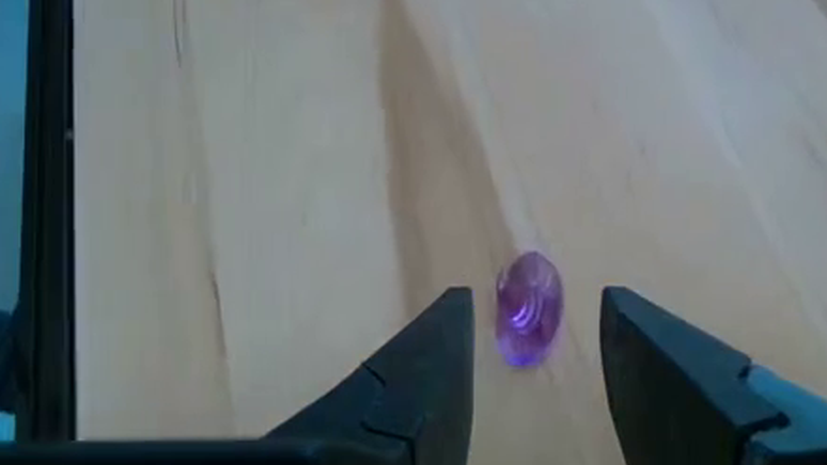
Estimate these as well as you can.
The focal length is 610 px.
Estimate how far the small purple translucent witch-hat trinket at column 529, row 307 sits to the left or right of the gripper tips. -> Left 0.1 cm
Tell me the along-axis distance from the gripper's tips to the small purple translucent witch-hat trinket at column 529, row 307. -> 2.4 cm
